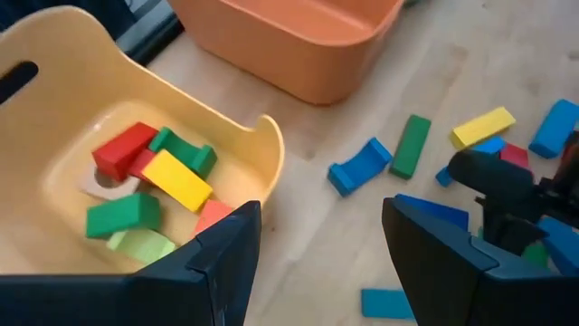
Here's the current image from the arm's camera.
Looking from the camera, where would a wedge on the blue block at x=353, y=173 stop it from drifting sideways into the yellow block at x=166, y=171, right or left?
left

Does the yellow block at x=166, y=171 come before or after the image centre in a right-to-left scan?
after

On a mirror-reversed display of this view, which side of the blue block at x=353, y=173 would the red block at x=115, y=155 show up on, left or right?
right

